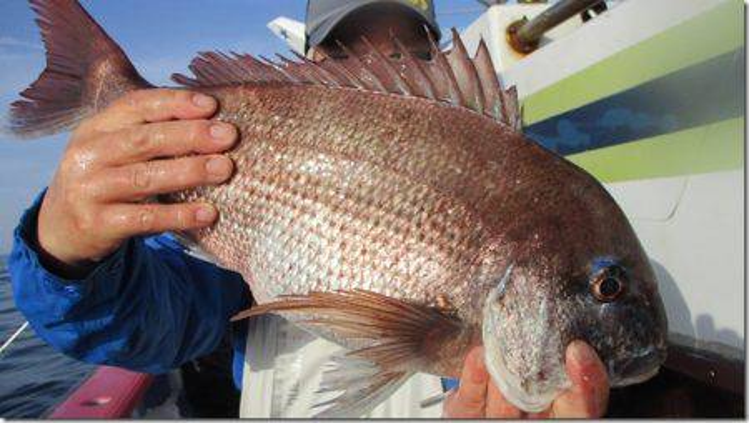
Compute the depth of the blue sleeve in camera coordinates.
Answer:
22.9 inches
